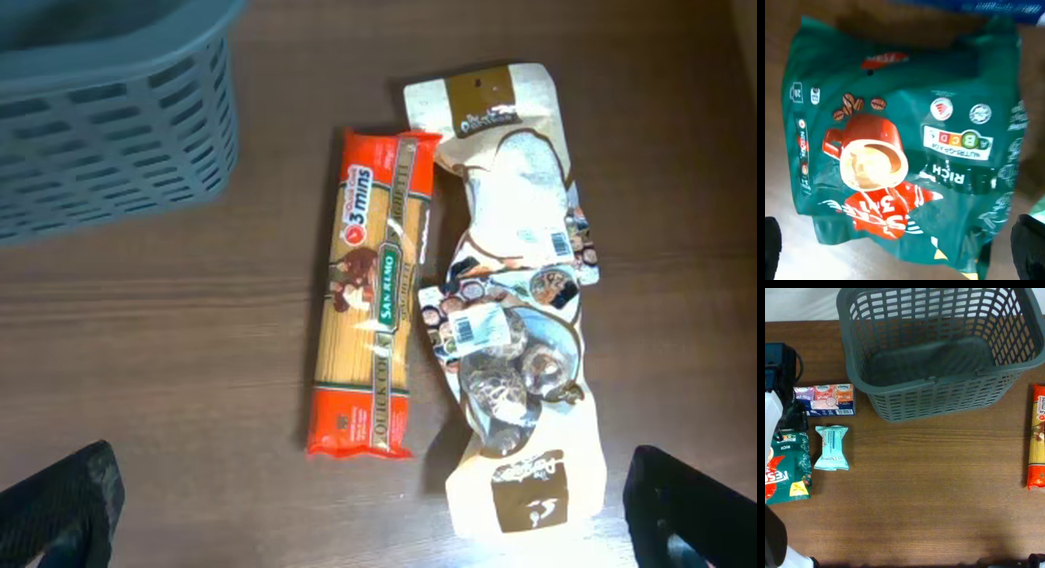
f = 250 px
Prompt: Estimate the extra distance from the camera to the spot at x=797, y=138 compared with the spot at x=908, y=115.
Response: 52 mm

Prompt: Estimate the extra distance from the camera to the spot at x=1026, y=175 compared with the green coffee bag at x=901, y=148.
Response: 43 mm

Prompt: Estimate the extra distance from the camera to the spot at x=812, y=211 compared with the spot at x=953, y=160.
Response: 85 mm

